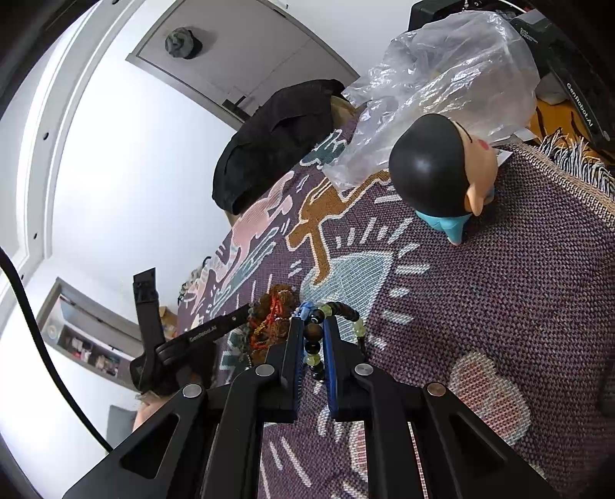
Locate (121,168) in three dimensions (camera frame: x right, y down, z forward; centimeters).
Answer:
(-154.3, -77.7, 133.8)

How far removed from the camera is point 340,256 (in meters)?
0.24

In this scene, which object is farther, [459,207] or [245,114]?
[245,114]

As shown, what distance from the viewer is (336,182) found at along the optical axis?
27.5 centimetres

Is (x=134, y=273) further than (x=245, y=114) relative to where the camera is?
Yes

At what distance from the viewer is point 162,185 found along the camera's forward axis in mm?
1537

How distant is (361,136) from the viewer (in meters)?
0.18

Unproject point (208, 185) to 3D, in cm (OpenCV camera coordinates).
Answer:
(-80.0, -60.8, 164.2)

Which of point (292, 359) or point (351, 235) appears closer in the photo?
point (292, 359)

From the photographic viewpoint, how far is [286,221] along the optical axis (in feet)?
1.30

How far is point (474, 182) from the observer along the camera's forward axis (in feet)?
0.32

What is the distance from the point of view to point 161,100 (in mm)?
1122

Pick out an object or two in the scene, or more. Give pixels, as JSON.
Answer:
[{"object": "dark-and-green bead bracelet", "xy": [313, 346]}]

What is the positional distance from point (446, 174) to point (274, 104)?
638mm

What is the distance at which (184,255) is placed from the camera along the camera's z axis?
1.99 meters

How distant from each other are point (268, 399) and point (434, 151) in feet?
0.44

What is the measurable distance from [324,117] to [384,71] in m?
0.31

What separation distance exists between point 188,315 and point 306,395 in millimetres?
547
